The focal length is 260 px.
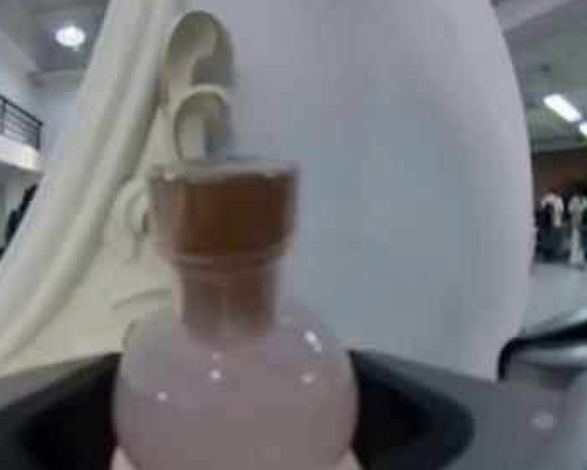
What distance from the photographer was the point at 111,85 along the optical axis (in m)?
0.12

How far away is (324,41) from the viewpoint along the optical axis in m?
0.23

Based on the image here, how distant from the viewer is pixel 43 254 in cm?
10.8

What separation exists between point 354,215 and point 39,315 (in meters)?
0.28

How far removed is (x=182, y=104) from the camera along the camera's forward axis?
14.3cm

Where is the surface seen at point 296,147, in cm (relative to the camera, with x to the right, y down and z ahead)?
(0.5, -8.0, 23.0)

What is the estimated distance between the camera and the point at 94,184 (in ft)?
0.39

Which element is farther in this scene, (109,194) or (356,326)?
(356,326)

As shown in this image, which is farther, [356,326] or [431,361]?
[431,361]

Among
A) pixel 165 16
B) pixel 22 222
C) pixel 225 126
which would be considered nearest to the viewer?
pixel 22 222

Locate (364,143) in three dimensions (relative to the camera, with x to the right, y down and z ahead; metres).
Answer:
(0.075, -0.092, 0.260)

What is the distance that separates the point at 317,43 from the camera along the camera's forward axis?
0.756 ft

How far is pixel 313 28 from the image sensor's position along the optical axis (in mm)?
228

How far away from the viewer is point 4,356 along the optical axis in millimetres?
99

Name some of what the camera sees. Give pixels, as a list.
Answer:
- round pale pink glass bottle (232, 392)

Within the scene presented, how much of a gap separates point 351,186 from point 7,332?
0.31 meters

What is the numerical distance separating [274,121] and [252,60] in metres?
0.06

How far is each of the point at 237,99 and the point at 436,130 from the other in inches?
9.77
